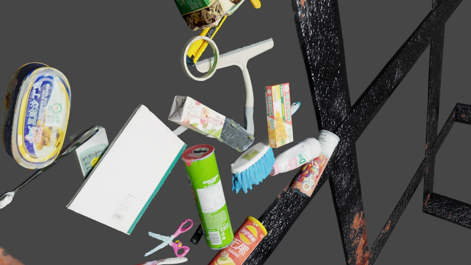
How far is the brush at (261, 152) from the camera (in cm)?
90.3
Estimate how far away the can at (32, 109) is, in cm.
48.2
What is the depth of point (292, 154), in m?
0.952
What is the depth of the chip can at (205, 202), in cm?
74.9
